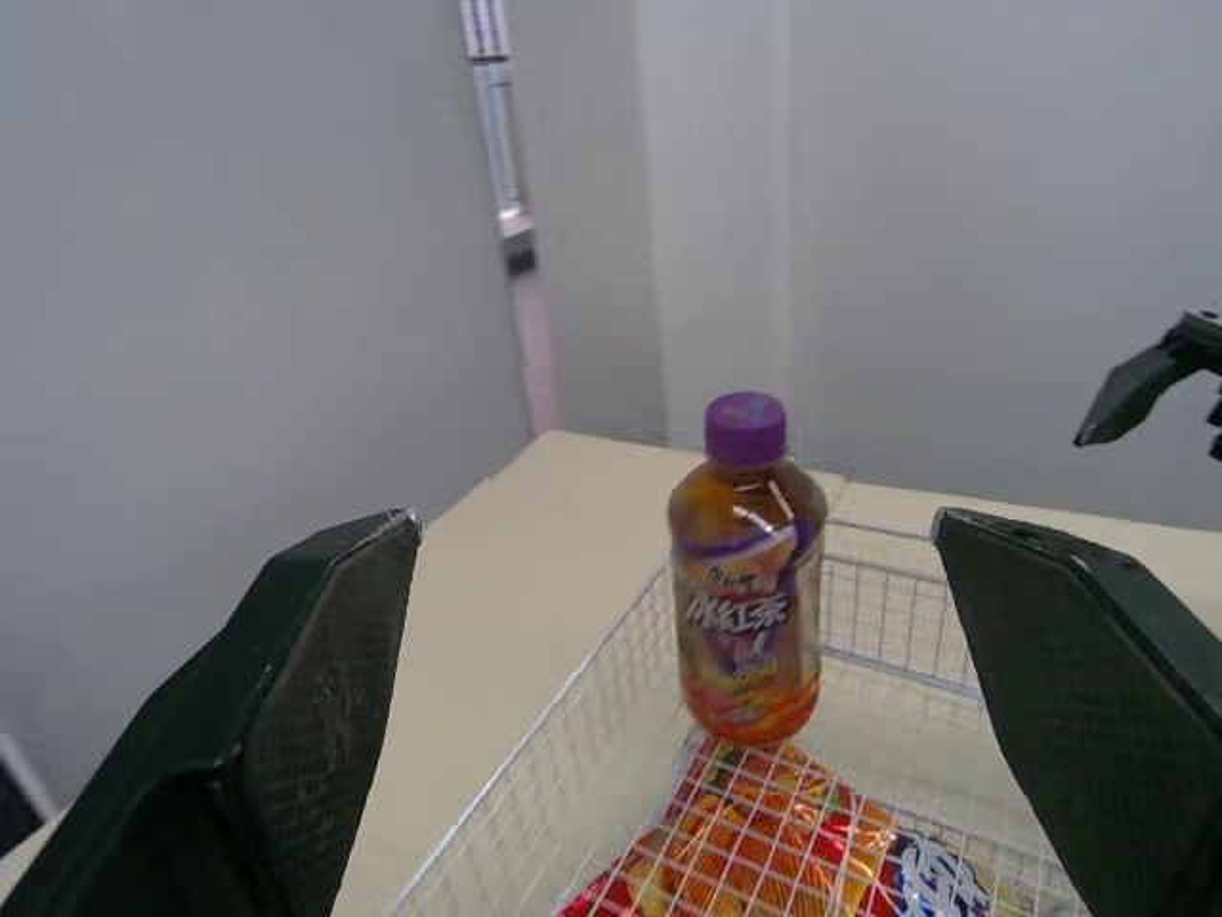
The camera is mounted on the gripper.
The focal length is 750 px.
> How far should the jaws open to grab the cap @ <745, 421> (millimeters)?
27 mm or so.
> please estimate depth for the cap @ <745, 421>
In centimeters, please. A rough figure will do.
The depth is 26 cm.
